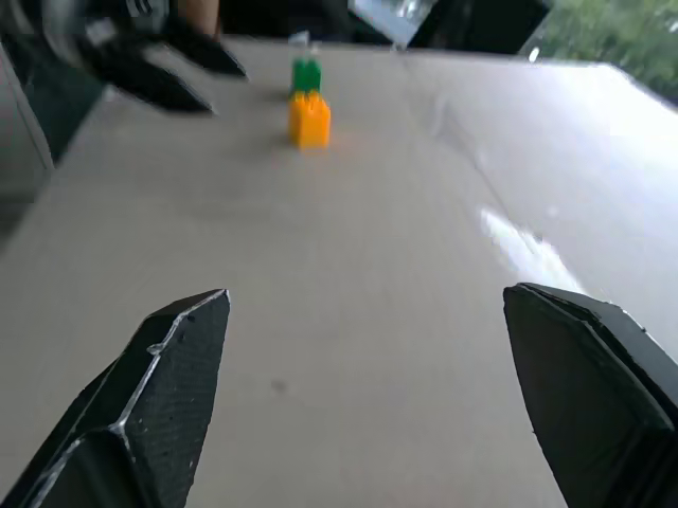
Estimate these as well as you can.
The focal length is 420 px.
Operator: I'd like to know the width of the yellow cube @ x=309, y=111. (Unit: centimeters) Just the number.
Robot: 4.0
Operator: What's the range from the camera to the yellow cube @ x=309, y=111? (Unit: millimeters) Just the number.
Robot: 399
